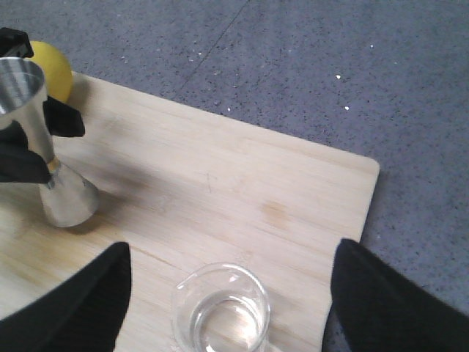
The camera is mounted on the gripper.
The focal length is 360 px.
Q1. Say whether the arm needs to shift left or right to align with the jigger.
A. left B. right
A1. A

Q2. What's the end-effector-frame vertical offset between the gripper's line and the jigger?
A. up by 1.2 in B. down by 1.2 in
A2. A

